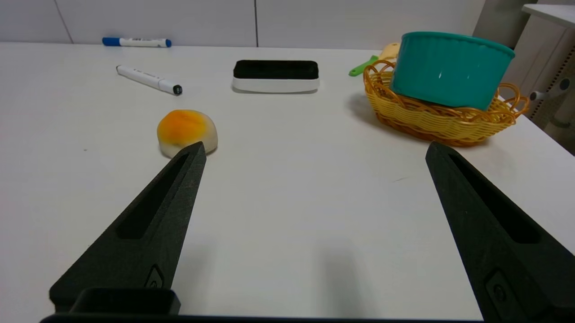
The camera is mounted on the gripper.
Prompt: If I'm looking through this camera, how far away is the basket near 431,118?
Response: 323 mm

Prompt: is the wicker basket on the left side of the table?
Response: no, it's on the right

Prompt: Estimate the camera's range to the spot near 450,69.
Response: 292 mm

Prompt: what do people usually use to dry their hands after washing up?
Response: a towel

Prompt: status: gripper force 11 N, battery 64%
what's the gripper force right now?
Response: the gripper force is 11 N.

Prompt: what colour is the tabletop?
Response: white

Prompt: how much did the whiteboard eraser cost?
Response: can't tell from the photo

